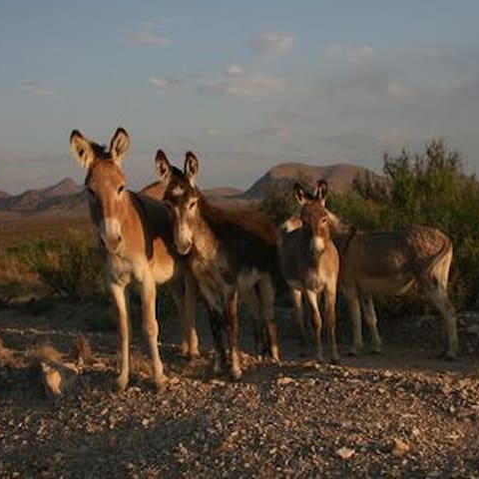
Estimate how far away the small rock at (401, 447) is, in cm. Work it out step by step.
Endpoints: (391, 448), (409, 448)
Actual span ≈ 16.1 cm
Span in pixels = 409 − 391 = 18 px
Focal length ≈ 790 px
Distance from the camera = focal length × actual span ÷ span in pixels = 790 × 16.1 ÷ 18 = 706.6 cm
